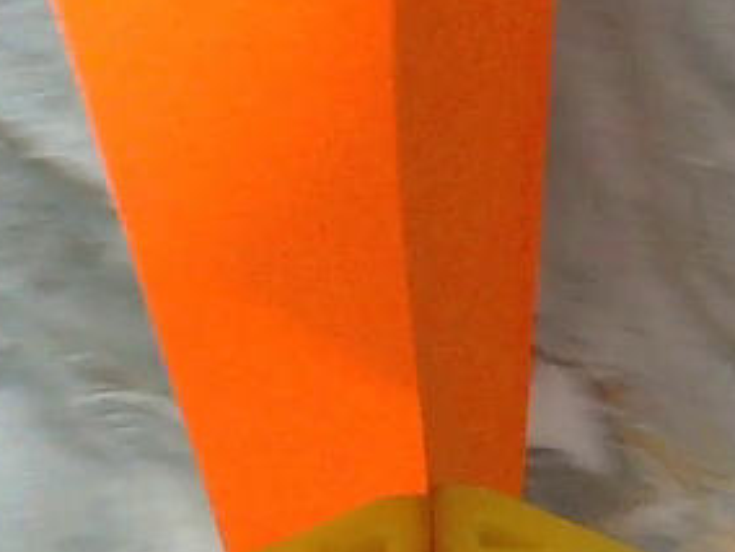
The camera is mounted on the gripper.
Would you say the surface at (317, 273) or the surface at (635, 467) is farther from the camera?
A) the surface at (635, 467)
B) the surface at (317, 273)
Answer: A) the surface at (635, 467)
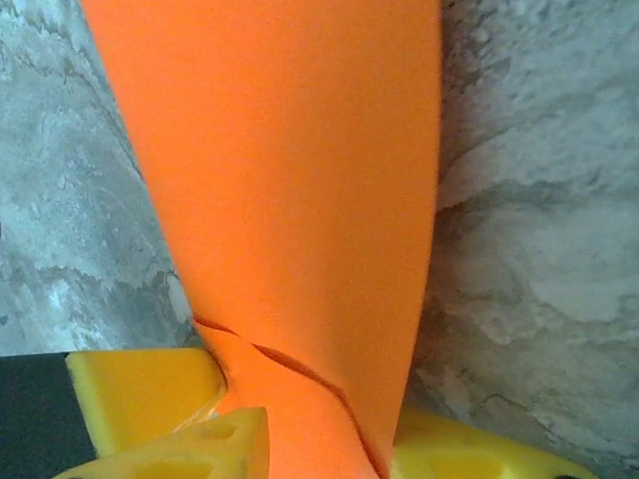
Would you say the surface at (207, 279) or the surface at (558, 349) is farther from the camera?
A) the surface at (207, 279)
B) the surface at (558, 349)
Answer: A) the surface at (207, 279)
